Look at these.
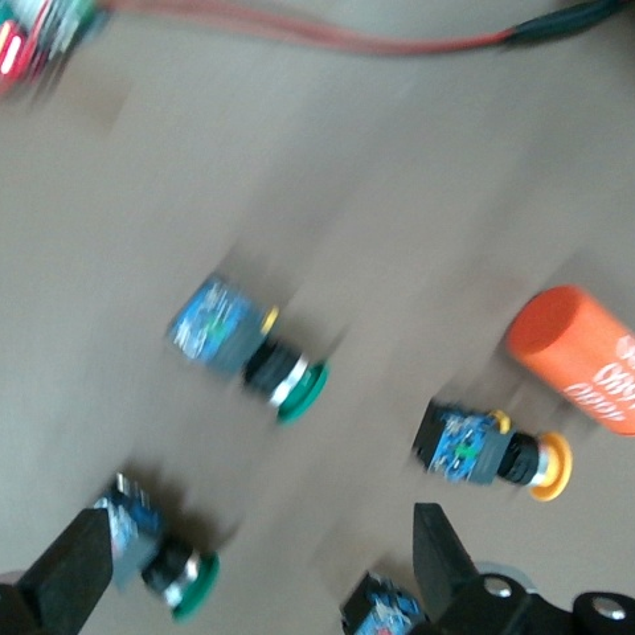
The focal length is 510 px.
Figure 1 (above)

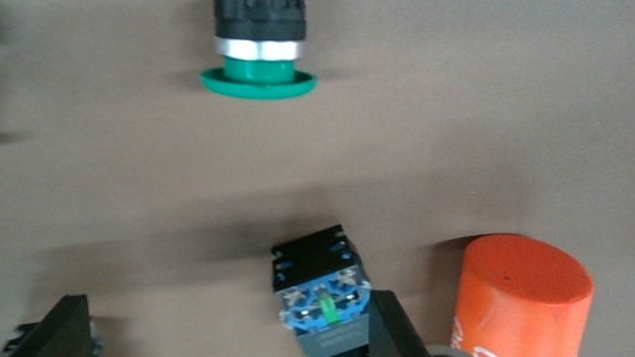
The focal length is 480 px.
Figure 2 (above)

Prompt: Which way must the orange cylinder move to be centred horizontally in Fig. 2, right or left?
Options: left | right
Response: left

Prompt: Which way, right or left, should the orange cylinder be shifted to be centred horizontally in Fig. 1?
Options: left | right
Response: left

